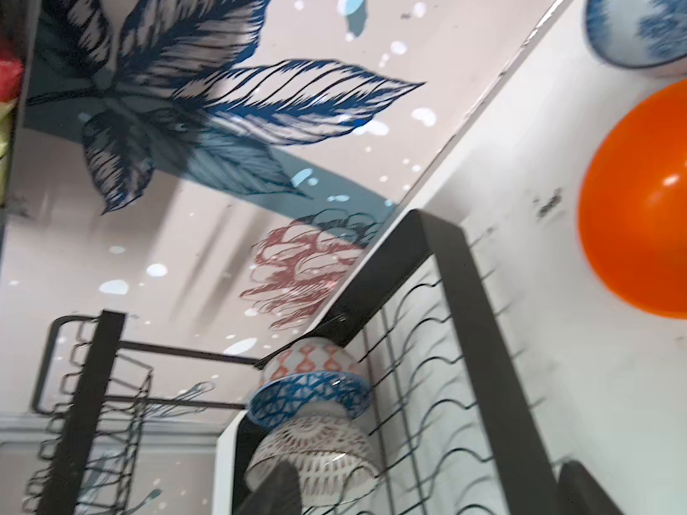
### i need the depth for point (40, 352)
around 710 millimeters

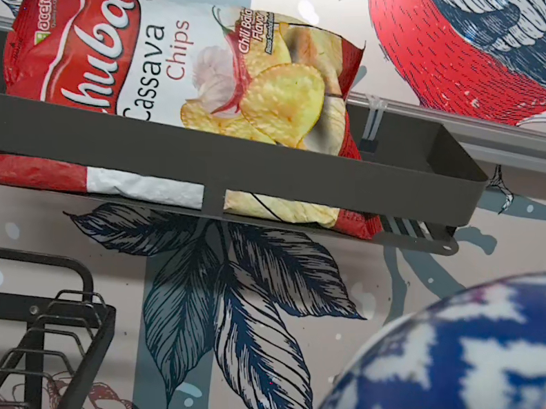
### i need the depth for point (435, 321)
around 77 millimeters

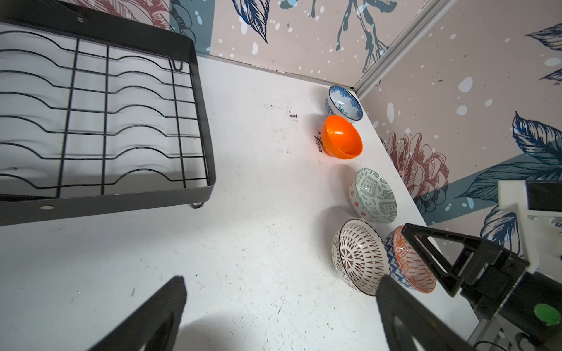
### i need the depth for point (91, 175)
around 252 millimeters

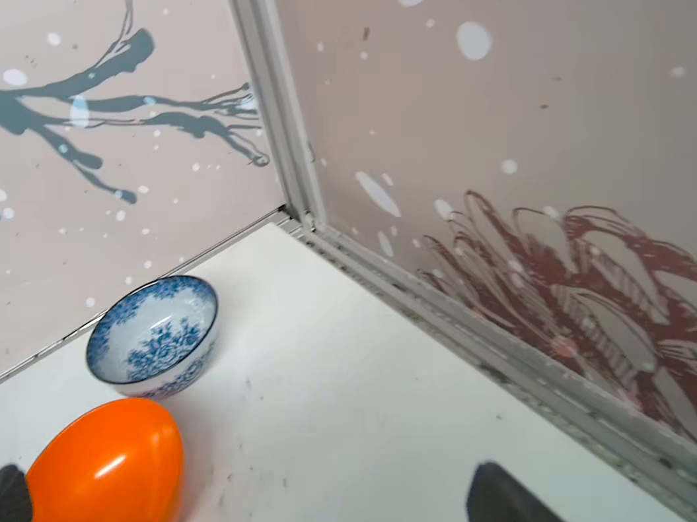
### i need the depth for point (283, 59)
around 484 millimeters

